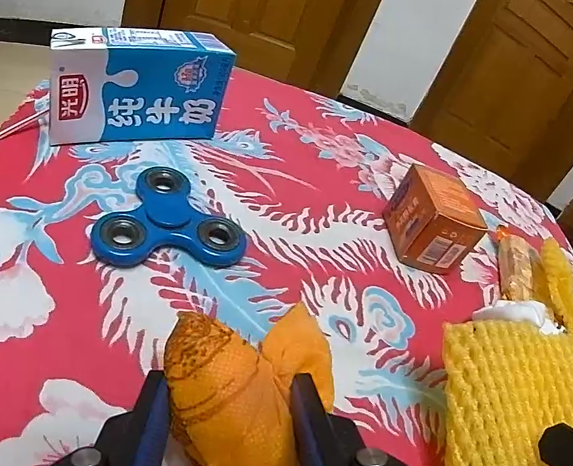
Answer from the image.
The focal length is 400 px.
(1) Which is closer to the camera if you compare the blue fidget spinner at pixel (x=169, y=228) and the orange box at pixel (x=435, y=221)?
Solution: the blue fidget spinner
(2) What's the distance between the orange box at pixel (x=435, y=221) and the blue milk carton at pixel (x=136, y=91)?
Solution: 184 mm
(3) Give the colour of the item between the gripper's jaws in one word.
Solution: Orange
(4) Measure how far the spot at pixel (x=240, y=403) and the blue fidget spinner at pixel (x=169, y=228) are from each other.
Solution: 102 mm
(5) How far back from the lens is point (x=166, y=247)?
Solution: 182 mm
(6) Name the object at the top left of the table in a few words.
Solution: blue and white milk carton
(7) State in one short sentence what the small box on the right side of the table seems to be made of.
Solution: It seems to be made of thin printed cardboard.
